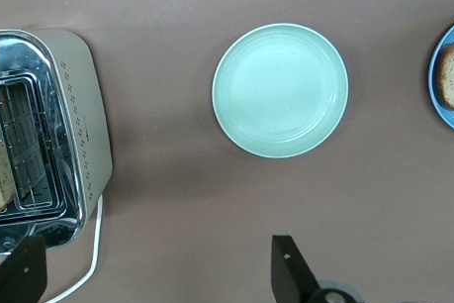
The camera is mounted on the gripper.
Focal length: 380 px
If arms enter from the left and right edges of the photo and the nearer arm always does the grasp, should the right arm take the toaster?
no
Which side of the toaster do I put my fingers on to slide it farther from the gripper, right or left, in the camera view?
right
